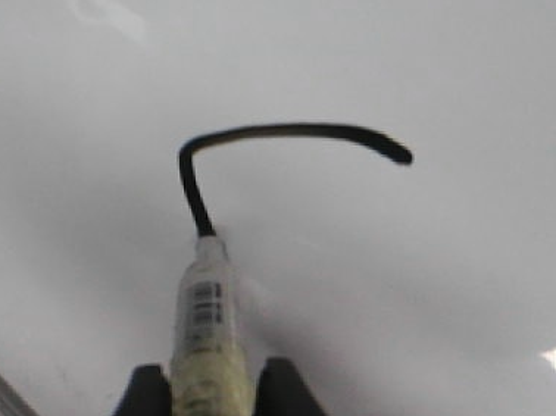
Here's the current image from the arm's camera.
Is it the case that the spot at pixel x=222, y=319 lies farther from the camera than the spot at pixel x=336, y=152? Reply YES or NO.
NO

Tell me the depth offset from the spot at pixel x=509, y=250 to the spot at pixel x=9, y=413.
about 1.9 in

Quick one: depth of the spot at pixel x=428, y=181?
about 6.3 in

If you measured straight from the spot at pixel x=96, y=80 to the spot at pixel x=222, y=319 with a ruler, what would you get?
about 3.5 in

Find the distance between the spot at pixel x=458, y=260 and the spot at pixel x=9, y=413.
about 5.3 in

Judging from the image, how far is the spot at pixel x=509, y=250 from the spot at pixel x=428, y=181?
about 0.9 in

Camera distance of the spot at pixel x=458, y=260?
about 6.3 in

